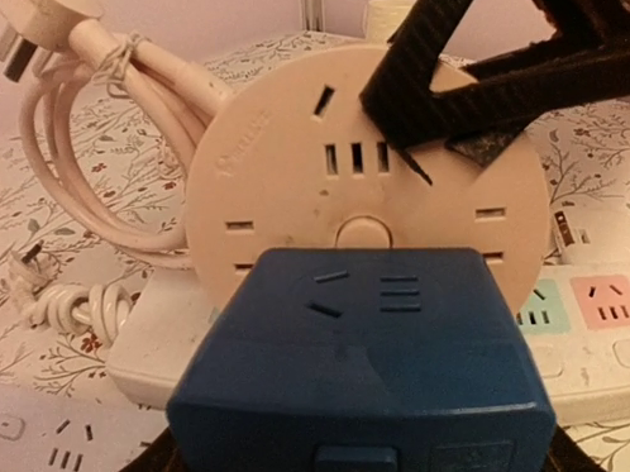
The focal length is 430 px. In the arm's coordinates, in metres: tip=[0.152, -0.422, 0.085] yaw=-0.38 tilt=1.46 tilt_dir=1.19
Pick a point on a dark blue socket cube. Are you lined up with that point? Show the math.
Dark blue socket cube: at (373, 373)
Going straight down, the gripper lands at: (364, 406)
Offset right in the image ≈ 0.002 m
Offset up in the image ≈ -0.015 m (measured parallel to the ground, though from here the point appears above the landing spot)
Image right, in the arm's axes = (cos(yaw), sin(yaw)) = (cos(-0.38), sin(-0.38)) = (0.929, -0.371)
Image up, in the arm's axes = (-sin(yaw), cos(yaw)) = (0.371, 0.929)
Move = offset right × image right + offset up × image up = 0.002 × (0.929, -0.371) + (-0.015) × (0.371, 0.929) = (-0.004, -0.015) m
Target = tip + move = (0.152, -0.422) + (-0.004, -0.015) = (0.148, -0.437) m
Length of the move = √((-0.004)² + (-0.015)²) = 0.016 m
Lined up (within 0.02 m)? 0.016 < 0.02, so yes
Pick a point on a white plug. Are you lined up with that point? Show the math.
White plug: at (42, 4)
Going straight down, the gripper lands at: (364, 406)
Offset right in the image ≈ -0.087 m
Offset up in the image ≈ 0.049 m
Image right, in the arm's axes = (cos(yaw), sin(yaw)) = (cos(-0.38), sin(-0.38)) = (0.929, -0.371)
Image up, in the arm's axes = (-sin(yaw), cos(yaw)) = (0.371, 0.929)
Move = offset right × image right + offset up × image up = -0.087 × (0.929, -0.371) + 0.049 × (0.371, 0.929) = (-0.063, 0.078) m
Target = tip + move = (0.152, -0.422) + (-0.063, 0.078) = (0.089, -0.344) m
Length of the move = √((-0.063)² + 0.078²) = 0.100 m
Lined up (within 0.02 m)? 0.100 ≥ 0.02, so no
